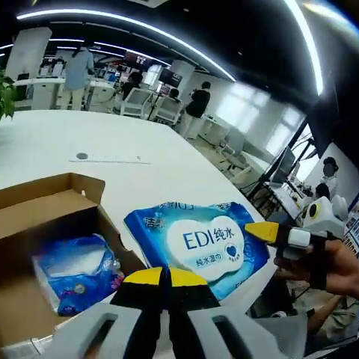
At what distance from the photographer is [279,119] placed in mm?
3519

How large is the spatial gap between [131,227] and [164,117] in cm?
325.0

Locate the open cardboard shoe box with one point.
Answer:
(17, 198)

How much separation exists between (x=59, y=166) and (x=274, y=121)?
4.739 meters

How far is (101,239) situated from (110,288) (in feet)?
0.266

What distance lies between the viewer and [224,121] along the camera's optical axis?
4.502 metres

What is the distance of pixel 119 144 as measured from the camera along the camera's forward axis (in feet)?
1.999

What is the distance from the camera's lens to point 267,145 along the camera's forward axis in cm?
385.0

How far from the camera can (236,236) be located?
175 millimetres

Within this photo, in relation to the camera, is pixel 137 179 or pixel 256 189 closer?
pixel 137 179

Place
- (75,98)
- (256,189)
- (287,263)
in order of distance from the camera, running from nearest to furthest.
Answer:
1. (287,263)
2. (256,189)
3. (75,98)

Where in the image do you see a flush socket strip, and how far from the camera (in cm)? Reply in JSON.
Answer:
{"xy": [107, 157], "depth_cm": 49.9}

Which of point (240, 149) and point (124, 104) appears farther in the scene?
point (240, 149)

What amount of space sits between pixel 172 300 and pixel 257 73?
4874 mm

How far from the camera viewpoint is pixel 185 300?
0.063m

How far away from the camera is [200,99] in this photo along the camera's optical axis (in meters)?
2.970

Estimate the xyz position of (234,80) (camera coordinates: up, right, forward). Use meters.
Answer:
(3.219, 1.815, 4.140)

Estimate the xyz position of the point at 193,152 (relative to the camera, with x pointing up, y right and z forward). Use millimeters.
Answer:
(158, 83, 931)

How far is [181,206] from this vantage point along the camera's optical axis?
0.158 metres
